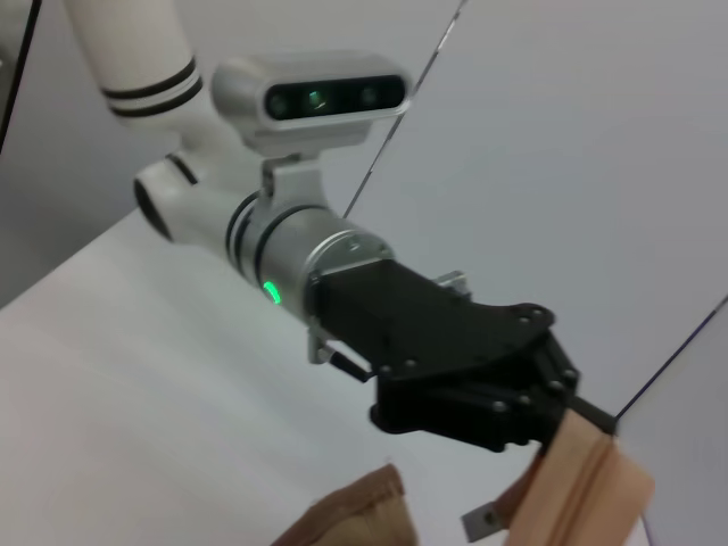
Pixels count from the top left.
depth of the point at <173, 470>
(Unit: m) 0.471m.
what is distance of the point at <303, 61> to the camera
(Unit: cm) 34.1cm.
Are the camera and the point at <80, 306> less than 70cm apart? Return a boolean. True
